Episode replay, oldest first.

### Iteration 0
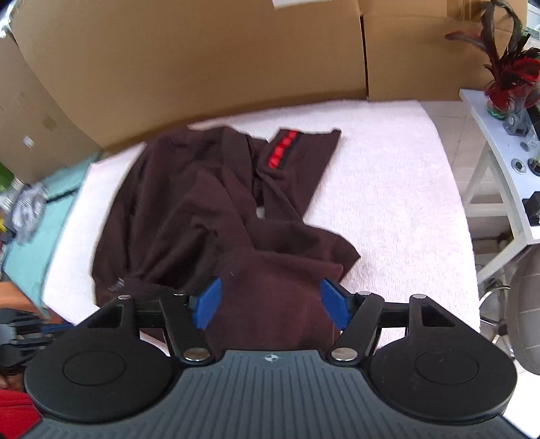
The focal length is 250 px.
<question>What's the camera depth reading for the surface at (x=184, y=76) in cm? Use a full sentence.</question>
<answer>The estimated depth of the surface at (x=184, y=76) from the camera is 30.4 cm.</answer>
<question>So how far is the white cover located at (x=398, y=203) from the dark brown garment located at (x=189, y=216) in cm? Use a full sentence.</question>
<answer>The real-world distance between the white cover located at (x=398, y=203) and the dark brown garment located at (x=189, y=216) is approximately 22.2 cm.</answer>
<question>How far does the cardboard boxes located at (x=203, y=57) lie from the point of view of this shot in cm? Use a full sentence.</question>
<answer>The camera sees the cardboard boxes located at (x=203, y=57) at a depth of 27.6 cm.</answer>
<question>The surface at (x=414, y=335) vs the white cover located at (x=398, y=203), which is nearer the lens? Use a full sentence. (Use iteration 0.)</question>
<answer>Comparing the surface at (x=414, y=335) and the white cover located at (x=398, y=203), the smaller distance from the camera belongs to the surface at (x=414, y=335).</answer>

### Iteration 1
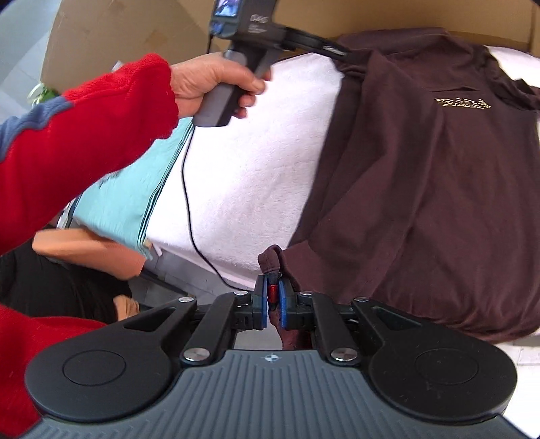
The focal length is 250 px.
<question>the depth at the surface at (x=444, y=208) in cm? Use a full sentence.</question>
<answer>Seen from the camera, the surface at (x=444, y=208) lies at a depth of 19.3 cm.</answer>
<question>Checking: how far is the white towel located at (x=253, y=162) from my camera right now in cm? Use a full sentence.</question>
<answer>The white towel located at (x=253, y=162) lies at roughly 36.0 cm from the camera.</answer>

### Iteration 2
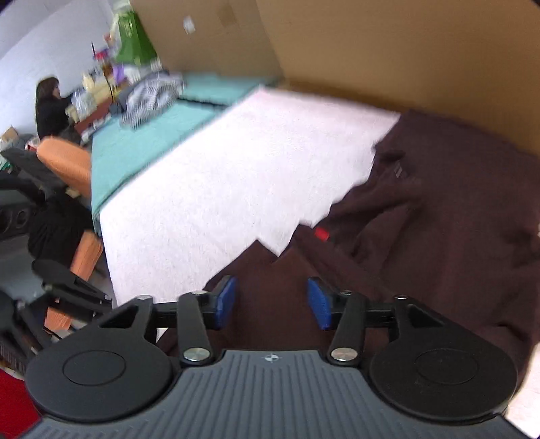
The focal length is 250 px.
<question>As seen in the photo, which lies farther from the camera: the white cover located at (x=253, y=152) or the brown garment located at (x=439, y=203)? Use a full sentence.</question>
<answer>Comparing the white cover located at (x=253, y=152) with the brown garment located at (x=439, y=203), the object at greater depth is the white cover.</answer>

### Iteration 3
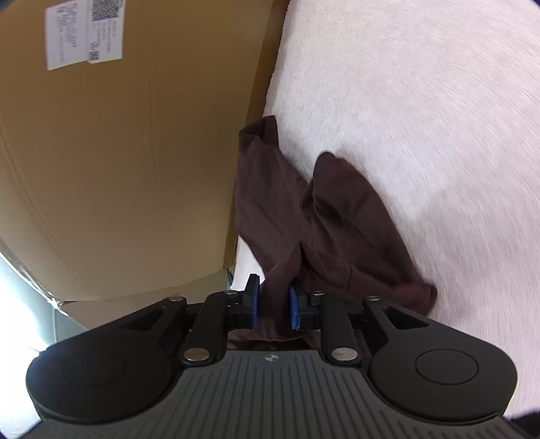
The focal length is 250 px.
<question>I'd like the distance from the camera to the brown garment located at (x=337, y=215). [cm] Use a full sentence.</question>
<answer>In this image, the depth of the brown garment located at (x=337, y=215) is roughly 19.4 cm.</answer>
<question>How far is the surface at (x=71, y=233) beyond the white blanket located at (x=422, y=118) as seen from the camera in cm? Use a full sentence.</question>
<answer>The difference in camera distance, the surface at (x=71, y=233) minus the white blanket located at (x=422, y=118), is 18.8 cm.</answer>
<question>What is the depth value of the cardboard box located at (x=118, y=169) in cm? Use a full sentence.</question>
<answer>The range from the camera to the cardboard box located at (x=118, y=169) is 29.0 cm.</answer>

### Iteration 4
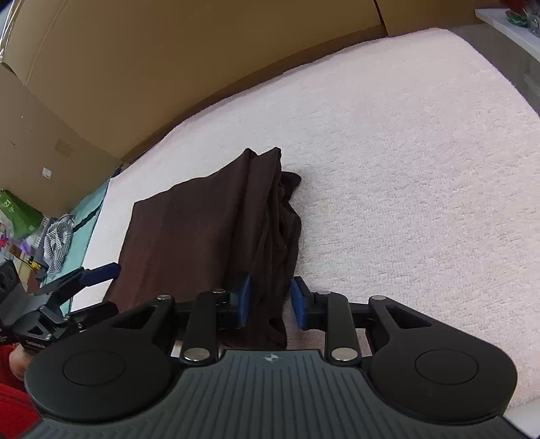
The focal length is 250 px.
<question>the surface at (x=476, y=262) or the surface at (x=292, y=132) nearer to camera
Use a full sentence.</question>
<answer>From the camera's viewpoint, the closer of the surface at (x=476, y=262) and the surface at (x=292, y=132) is the surface at (x=476, y=262).</answer>
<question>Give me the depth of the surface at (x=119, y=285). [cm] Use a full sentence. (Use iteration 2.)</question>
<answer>The surface at (x=119, y=285) appears at a camera distance of 25.0 cm.</answer>
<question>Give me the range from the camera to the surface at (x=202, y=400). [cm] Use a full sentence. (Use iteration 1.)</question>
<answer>By my estimate, the surface at (x=202, y=400) is 4.2 cm from the camera.</answer>

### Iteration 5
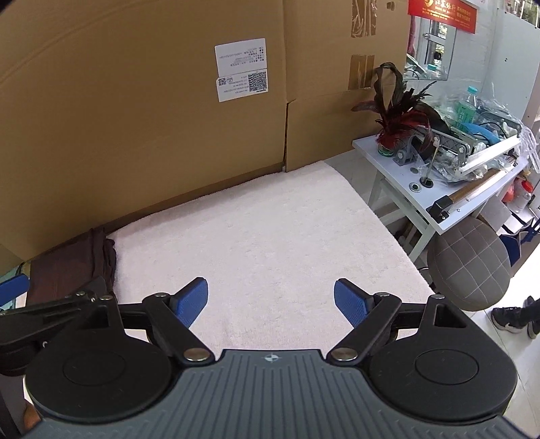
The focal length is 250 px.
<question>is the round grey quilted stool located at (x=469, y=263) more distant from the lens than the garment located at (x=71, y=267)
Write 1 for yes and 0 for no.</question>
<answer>1</answer>
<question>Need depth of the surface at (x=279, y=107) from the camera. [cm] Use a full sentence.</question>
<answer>Along the camera's viewing axis, the surface at (x=279, y=107) is 37.8 cm out.</answer>
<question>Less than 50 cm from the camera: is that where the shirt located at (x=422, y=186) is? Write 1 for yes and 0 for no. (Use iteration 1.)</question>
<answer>1</answer>
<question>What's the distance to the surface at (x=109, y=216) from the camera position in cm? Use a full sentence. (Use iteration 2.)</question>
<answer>The range from the camera to the surface at (x=109, y=216) is 35.3 cm.</answer>
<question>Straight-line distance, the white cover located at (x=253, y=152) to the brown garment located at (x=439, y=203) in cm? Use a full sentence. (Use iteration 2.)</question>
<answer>The white cover located at (x=253, y=152) and the brown garment located at (x=439, y=203) sit about 24.8 cm from each other.</answer>
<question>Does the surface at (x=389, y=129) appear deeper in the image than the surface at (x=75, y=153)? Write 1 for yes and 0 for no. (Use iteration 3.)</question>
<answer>0</answer>
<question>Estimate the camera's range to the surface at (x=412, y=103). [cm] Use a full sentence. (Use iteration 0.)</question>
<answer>Looking through the camera, the surface at (x=412, y=103) is about 30.8 cm away.</answer>
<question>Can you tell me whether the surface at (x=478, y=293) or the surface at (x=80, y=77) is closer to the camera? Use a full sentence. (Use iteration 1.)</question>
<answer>Looking at the surface at (x=478, y=293) and the surface at (x=80, y=77), the camera sits closer to the surface at (x=478, y=293).</answer>
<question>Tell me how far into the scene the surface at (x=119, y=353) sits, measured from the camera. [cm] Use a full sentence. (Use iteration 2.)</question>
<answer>The distance between the lens and the surface at (x=119, y=353) is 5.1 cm.</answer>
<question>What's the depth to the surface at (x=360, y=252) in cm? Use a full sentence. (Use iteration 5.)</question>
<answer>The range from the camera to the surface at (x=360, y=252) is 36.7 cm.</answer>
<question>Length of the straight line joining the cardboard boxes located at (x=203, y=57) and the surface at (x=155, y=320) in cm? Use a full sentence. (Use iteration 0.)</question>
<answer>distance from the cardboard boxes located at (x=203, y=57) to the surface at (x=155, y=320) is roughly 33.3 cm</answer>
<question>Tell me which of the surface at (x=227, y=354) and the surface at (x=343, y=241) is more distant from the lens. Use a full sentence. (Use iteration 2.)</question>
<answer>Between the surface at (x=343, y=241) and the surface at (x=227, y=354), the one that lies farther from the camera is the surface at (x=343, y=241).</answer>
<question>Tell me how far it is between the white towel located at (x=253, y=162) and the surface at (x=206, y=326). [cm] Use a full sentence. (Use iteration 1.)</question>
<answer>In the real scene, the white towel located at (x=253, y=162) and the surface at (x=206, y=326) are separated by 31.5 cm, point to point.</answer>
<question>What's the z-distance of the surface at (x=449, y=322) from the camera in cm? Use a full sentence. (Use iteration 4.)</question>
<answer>The picture puts the surface at (x=449, y=322) at a depth of 11.5 cm.</answer>
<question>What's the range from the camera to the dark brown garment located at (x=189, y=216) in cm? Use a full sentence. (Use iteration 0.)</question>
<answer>In camera coordinates, the dark brown garment located at (x=189, y=216) has a depth of 25.7 cm.</answer>
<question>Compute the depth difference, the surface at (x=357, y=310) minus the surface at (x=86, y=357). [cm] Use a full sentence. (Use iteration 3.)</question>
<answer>The camera's distance to the surface at (x=357, y=310) is greater than its distance to the surface at (x=86, y=357) by 4.2 cm.</answer>
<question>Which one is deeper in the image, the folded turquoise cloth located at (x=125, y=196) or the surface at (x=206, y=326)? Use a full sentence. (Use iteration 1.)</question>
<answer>Depth comparison of the surface at (x=206, y=326) and the folded turquoise cloth located at (x=125, y=196): the farther is the folded turquoise cloth located at (x=125, y=196).</answer>
